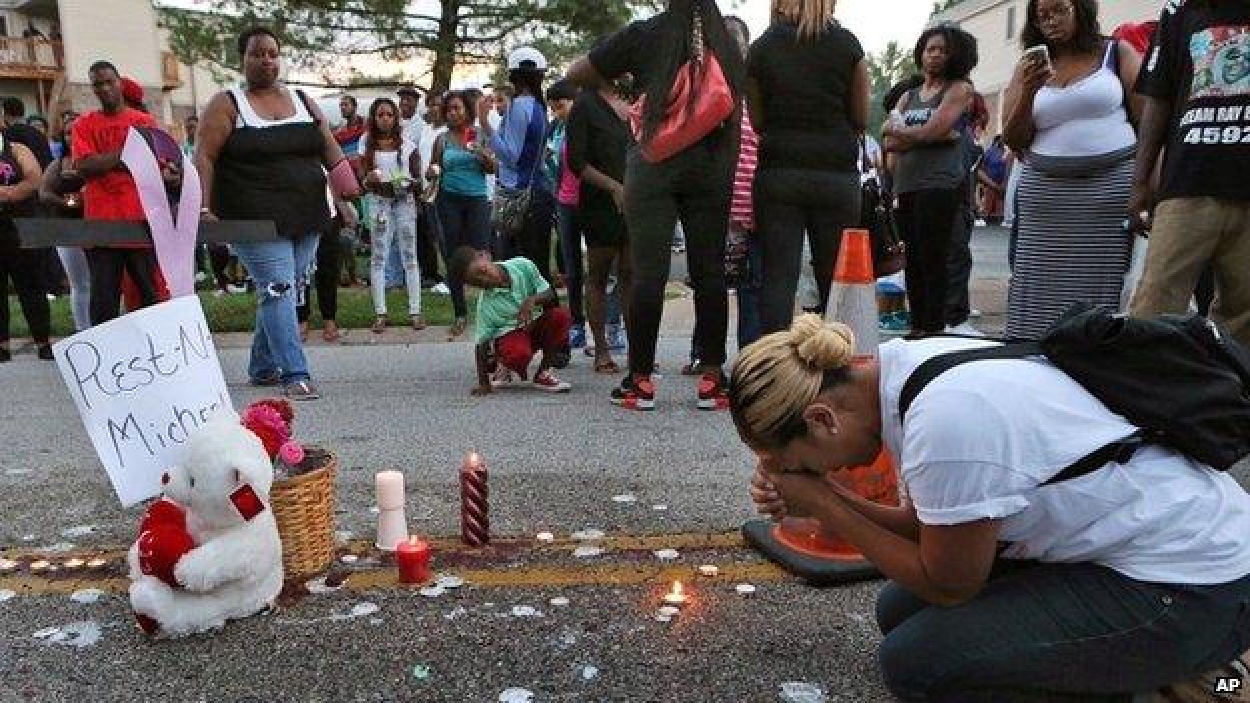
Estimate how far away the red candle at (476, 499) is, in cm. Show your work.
Opposite edges: (472, 451), (476, 546)
Actual size ≈ 29.0 cm
Size in the image = √((476 - 472)² + (546 - 451)²) = 95 px
Focal length ≈ 1000 px
Distance = focal length × actual size / size in the image = 1000 × 29.0 / 95 = 305.3 cm
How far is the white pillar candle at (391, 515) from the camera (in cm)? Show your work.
Opposite edges: (391, 469), (392, 552)
Actual size ≈ 25.2 cm
Size in the image = √((392 - 391)² + (552 - 469)²) = 83 px
Distance = focal length × actual size / size in the image = 1000 × 25.2 / 83 = 303.6 cm
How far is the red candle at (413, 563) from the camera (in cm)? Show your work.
Opposite edges: (412, 535), (412, 585)
Actual size ≈ 13.9 cm
Size in the image = 585 - 535 = 50 px
Distance = focal length × actual size / size in the image = 1000 × 13.9 / 50 = 278.0 cm
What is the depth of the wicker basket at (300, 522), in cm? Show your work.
Opposite edges: (308, 447), (306, 581)
Actual size ≈ 37.3 cm
Size in the image = √((308 - 306)² + (581 - 447)²) = 134 px
Distance = focal length × actual size / size in the image = 1000 × 37.3 / 134 = 278.4 cm
